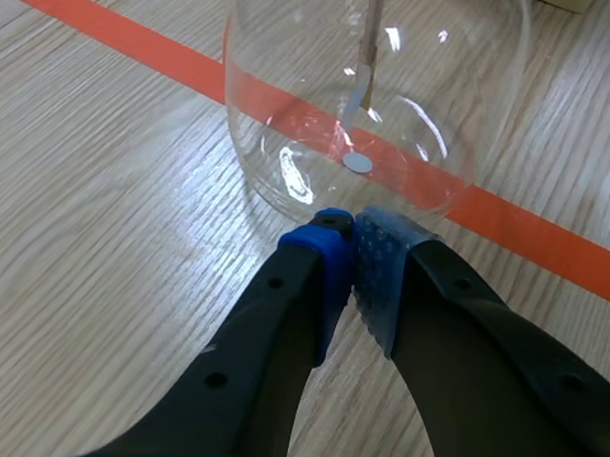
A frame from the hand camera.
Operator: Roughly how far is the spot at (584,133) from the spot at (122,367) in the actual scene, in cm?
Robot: 20.2 centimetres
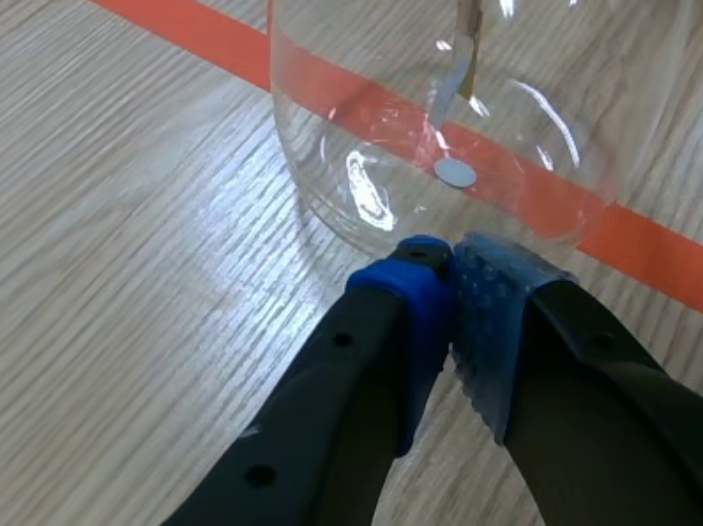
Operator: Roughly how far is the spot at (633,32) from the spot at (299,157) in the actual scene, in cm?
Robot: 12.1 centimetres
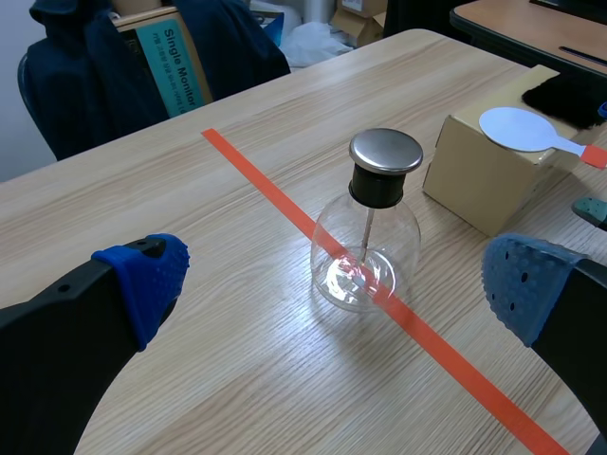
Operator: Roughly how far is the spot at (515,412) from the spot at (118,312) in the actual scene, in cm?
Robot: 31.0 centimetres
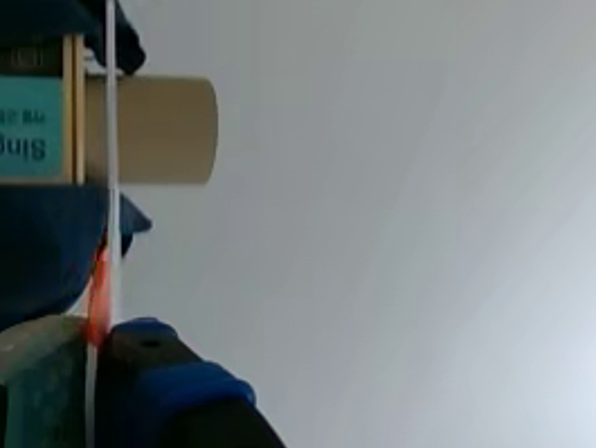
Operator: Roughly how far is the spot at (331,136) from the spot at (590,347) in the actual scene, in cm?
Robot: 67.9 centimetres
